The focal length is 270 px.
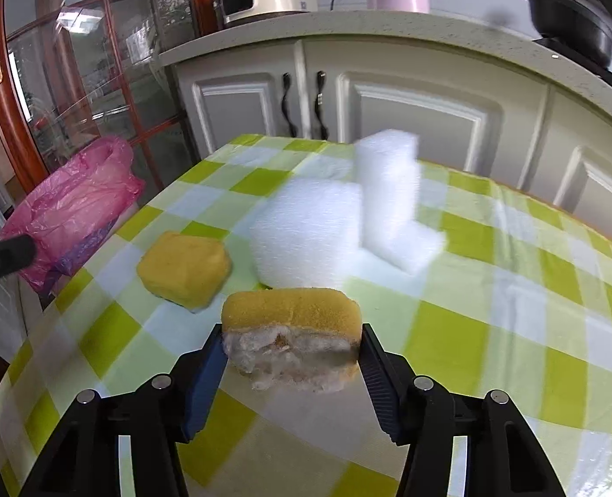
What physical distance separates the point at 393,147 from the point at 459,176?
181mm

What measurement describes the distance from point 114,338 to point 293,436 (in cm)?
15.5

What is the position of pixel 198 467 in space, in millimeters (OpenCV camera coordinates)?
(-58, 120, 103)

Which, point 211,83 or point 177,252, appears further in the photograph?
point 211,83

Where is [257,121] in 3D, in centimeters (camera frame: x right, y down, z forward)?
(-9.7, -26.4, 51.2)

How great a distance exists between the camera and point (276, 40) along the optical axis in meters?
0.355

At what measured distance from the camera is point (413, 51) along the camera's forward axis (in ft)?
0.901

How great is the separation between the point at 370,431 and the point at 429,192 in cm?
23.6

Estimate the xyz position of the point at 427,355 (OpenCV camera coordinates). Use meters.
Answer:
(0.075, 0.064, 0.143)

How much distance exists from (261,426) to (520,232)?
0.284m

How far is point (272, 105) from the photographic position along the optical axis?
0.465 meters

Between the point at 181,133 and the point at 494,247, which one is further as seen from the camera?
the point at 181,133

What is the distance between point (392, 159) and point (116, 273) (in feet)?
0.853

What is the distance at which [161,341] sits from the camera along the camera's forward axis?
163 mm

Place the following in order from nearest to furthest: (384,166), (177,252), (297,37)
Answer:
(384,166)
(177,252)
(297,37)

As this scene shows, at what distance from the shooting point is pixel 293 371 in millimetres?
103

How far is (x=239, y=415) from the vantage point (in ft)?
0.417

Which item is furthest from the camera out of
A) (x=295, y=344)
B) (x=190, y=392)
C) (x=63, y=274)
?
(x=63, y=274)

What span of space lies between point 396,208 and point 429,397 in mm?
138

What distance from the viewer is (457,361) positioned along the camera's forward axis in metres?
0.137

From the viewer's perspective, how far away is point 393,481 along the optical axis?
9.3 cm

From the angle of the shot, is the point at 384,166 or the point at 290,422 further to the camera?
the point at 384,166

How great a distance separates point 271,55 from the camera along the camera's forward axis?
38.4 centimetres
